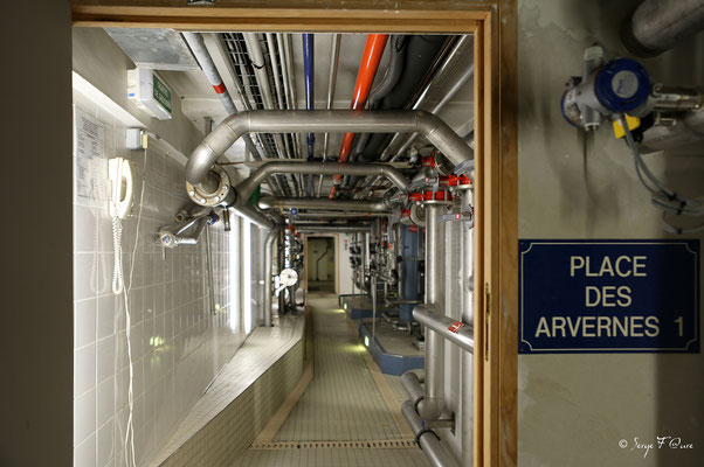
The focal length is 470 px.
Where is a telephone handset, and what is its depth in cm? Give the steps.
Position in the image: (121, 187)
Opposite edges: (119, 158), (122, 217)
Apparent size = sqrt((122 - 119)^2 + (217 - 158)^2) = 59 px
Real size: about 21.6 cm
Distance = focal length * real size / apparent size = 470 * 21.6 / 59 = 172.1 cm
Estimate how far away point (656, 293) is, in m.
1.04
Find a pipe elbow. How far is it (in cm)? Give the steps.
Position in the image: (215, 146)
Opposite edges: (186, 179), (246, 112)
Apparent size = sqrt((246 - 186)^2 + (179 - 112)^2) = 90 px
Real size: about 40.4 cm
Distance = focal length * real size / apparent size = 470 * 40.4 / 90 = 211.0 cm
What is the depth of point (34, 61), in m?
0.90
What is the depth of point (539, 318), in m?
1.04
